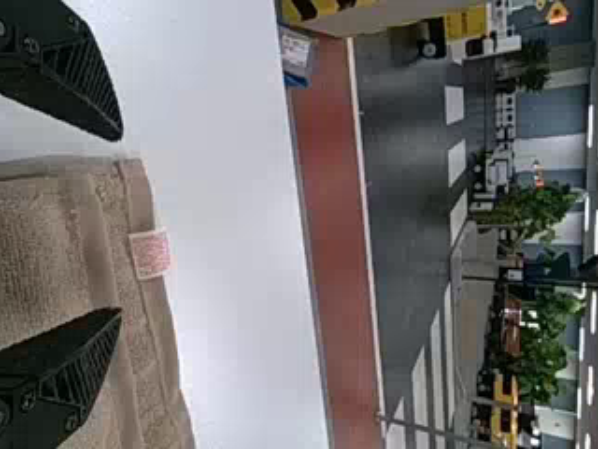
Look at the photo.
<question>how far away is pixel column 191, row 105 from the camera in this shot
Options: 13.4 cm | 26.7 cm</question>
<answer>26.7 cm</answer>
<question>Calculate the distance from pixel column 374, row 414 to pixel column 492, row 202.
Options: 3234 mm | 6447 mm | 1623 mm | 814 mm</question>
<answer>6447 mm</answer>
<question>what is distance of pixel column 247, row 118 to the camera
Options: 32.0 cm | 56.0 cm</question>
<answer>32.0 cm</answer>
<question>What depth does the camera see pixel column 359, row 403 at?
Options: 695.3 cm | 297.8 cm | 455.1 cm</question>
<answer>297.8 cm</answer>
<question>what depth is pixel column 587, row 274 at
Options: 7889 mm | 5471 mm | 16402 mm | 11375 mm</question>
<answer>5471 mm</answer>
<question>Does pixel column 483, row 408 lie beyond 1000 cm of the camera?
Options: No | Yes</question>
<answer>No</answer>
